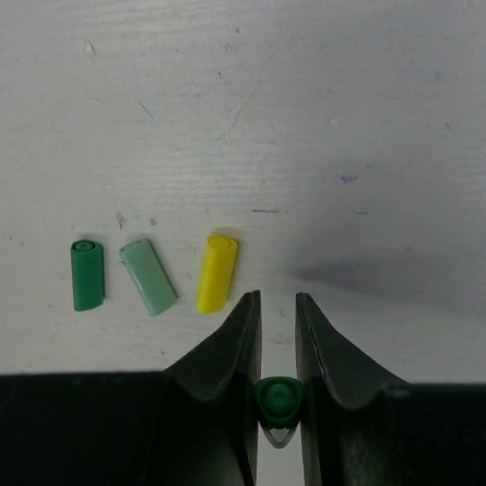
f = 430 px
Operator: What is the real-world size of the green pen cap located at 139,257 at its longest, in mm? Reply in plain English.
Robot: Judging from the image, the green pen cap located at 139,257 is about 31 mm long.
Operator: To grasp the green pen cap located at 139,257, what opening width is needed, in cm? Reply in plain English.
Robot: To fit around the green pen cap located at 139,257, the fingers should spread 1.2 cm.
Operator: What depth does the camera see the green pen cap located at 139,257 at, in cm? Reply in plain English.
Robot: The depth of the green pen cap located at 139,257 is 17.2 cm.
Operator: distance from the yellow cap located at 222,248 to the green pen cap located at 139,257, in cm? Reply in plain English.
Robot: Measured point to point, the yellow cap located at 222,248 and the green pen cap located at 139,257 are 3.8 cm apart.
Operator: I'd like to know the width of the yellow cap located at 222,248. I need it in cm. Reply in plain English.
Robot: The physical width of the yellow cap located at 222,248 comes out to 1.1 cm.
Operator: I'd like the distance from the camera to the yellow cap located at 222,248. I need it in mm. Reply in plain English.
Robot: The yellow cap located at 222,248 is at a depth of 159 mm.
